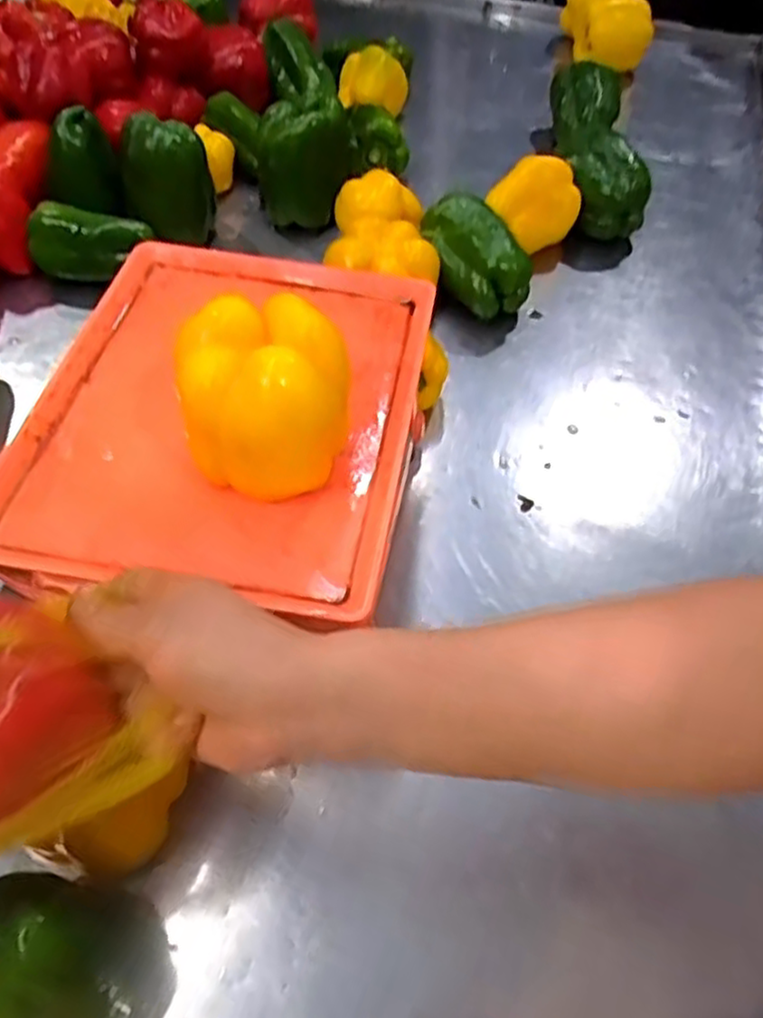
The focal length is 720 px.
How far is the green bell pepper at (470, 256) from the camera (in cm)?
72.2
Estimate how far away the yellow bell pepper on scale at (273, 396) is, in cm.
41.4
